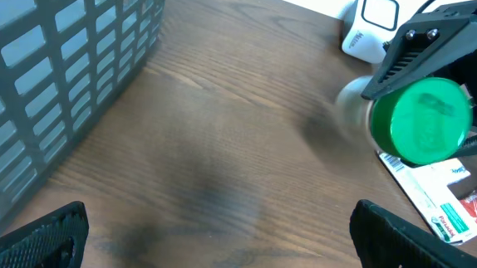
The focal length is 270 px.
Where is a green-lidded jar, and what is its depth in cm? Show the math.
Position in the image: (420, 118)
Opposite edges: (406, 87), (439, 160)
Size in pixels = sqrt((439 - 406)**2 + (160 - 87)**2) = 80 px
Physical size ~ 6.1 cm
Depth = focal length * physical size / size in pixels = 270 * 6.1 / 80 = 20.6 cm
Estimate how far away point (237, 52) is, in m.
0.441
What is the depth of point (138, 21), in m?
0.257
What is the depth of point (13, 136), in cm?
16.3
